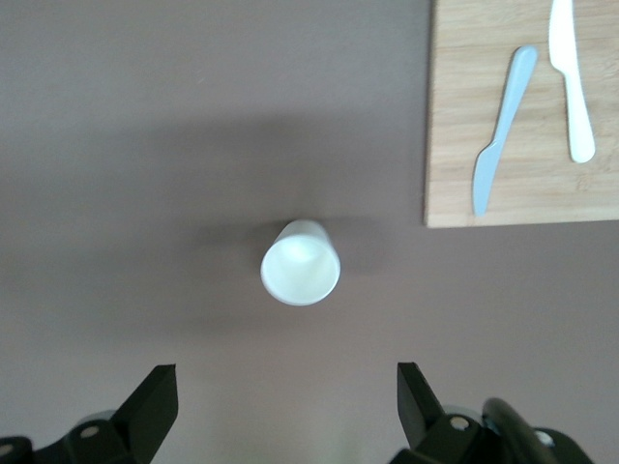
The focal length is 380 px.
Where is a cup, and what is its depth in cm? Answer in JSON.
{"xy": [300, 270], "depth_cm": 39.3}
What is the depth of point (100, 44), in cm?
37.7
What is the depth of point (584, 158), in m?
0.393
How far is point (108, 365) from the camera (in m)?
0.513
